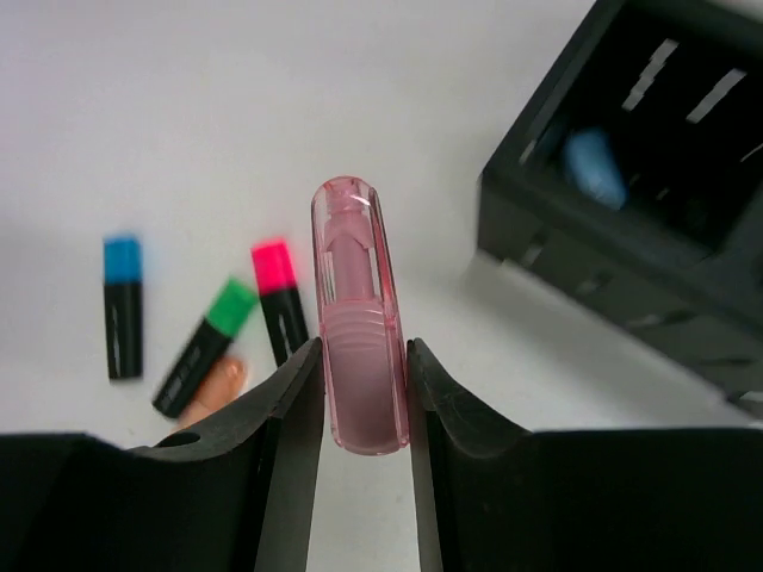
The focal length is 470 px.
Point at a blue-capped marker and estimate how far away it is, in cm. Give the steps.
Location: (123, 285)
Edges: (122, 235), (124, 379)
Span in pixels = sqrt((124 - 122)^2 + (379 - 235)^2) = 144 px
Actual span: about 10.4 cm
Depth = focal length * actual span / span in pixels = 470 * 10.4 / 144 = 33.9 cm
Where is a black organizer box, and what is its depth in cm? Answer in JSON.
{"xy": [663, 74], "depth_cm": 19.9}
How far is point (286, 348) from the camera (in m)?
0.31
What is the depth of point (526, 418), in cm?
28.6
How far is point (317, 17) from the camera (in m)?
0.35
